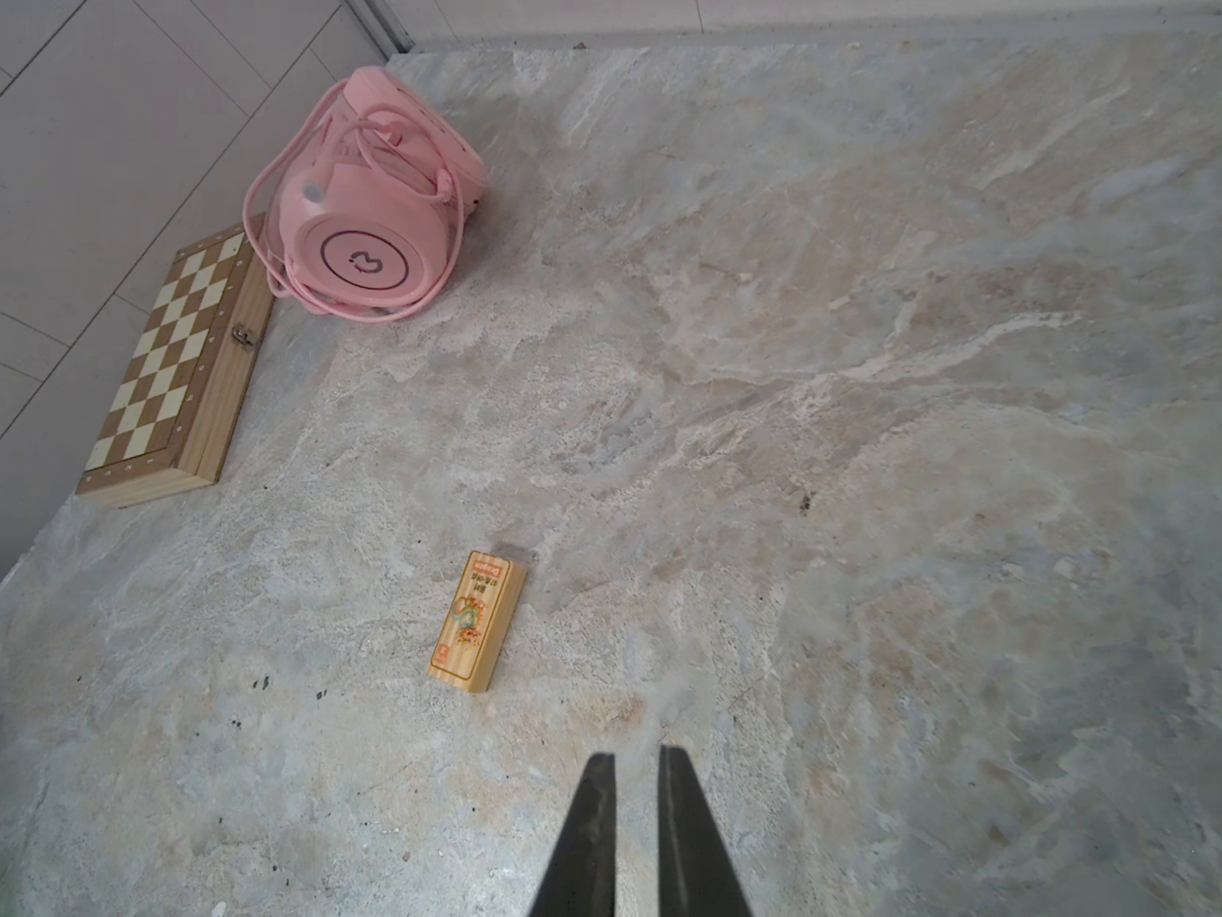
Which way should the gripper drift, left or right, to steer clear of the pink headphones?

right

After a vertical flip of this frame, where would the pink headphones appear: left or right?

left

